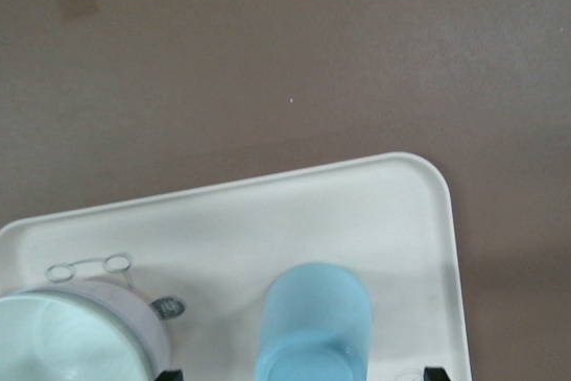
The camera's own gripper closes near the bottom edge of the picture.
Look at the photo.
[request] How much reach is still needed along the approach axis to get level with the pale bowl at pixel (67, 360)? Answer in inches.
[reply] 4.1 inches
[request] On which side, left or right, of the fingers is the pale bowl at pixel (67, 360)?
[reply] left
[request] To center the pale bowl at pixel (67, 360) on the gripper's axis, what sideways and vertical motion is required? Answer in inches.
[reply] left 6.6 inches, down 1.6 inches
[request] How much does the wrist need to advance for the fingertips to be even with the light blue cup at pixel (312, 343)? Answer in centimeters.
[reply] 2.9 centimeters
